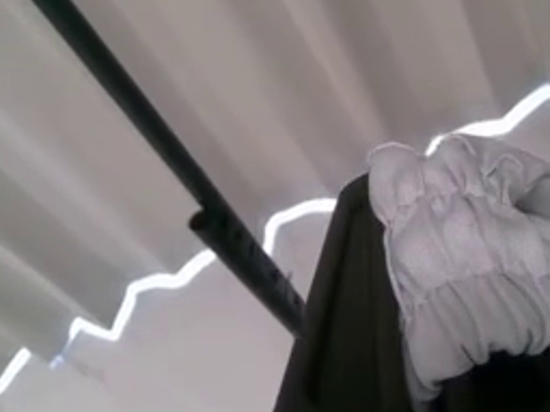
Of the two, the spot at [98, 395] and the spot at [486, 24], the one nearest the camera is the spot at [486, 24].
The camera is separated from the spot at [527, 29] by 1.40 metres.
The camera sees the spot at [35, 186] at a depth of 1.48 metres.
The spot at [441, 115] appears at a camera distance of 1.51 metres.
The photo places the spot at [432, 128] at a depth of 1.50 metres.
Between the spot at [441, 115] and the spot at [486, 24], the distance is 0.22 metres.
